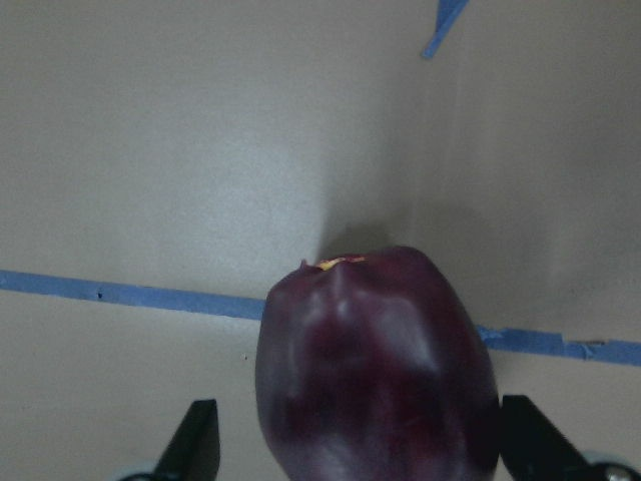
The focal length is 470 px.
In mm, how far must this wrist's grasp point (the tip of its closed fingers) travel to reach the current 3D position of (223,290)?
73

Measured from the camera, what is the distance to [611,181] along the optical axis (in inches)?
6.02

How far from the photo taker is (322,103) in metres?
0.162

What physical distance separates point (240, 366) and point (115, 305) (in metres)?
0.062

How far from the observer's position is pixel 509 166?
15.7 centimetres

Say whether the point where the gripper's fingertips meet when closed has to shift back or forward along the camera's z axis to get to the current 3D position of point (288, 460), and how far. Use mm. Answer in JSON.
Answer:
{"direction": "back", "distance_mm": 27}

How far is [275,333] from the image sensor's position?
0.144 metres

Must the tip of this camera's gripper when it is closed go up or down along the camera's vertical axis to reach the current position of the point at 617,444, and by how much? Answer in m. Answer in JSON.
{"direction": "down", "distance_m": 0.024}

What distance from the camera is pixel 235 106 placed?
167mm

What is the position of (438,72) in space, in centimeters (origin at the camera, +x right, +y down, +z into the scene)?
(3.8, -5.5, 15.2)

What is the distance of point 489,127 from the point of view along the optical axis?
0.506 ft

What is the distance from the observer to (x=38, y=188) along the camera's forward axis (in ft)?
0.636

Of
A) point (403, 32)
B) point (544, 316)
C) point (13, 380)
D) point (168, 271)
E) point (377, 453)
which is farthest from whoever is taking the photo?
point (13, 380)

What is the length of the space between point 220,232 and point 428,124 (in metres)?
0.089

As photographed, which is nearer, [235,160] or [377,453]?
[377,453]

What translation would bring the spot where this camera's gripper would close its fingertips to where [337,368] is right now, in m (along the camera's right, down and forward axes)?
(-0.008, -0.023, -0.033)

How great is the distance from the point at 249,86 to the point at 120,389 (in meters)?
0.155

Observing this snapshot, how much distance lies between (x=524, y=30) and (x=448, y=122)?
35 mm

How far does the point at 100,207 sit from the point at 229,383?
0.307 ft

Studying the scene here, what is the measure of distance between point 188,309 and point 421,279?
10.6 cm

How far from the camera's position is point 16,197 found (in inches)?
7.76

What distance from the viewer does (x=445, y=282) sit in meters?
0.155

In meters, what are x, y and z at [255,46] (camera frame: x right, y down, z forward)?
(-0.023, -0.066, 0.159)

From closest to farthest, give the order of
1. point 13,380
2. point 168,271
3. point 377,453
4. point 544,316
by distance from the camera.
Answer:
point 377,453 < point 544,316 < point 168,271 < point 13,380

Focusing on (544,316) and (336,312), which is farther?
(544,316)

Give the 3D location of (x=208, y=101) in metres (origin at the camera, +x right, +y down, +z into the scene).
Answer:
(-0.041, -0.050, 0.169)
